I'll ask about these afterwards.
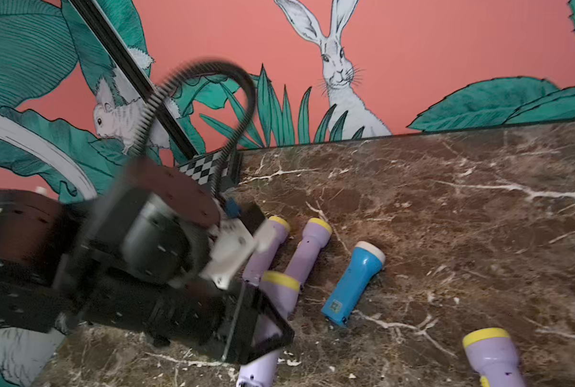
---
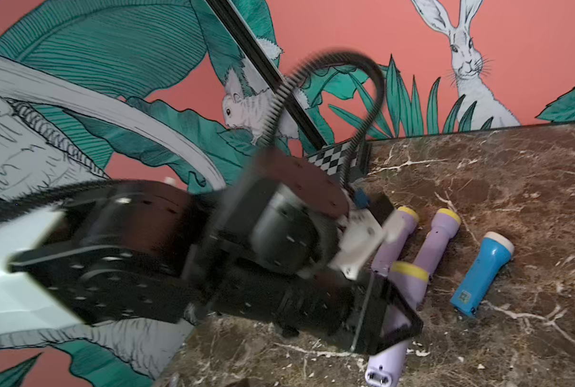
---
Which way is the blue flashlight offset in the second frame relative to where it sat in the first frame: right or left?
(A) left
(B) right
(B)

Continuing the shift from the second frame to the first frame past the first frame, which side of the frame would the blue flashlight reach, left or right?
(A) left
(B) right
(A)

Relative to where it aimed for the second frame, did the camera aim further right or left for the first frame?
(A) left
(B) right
(B)

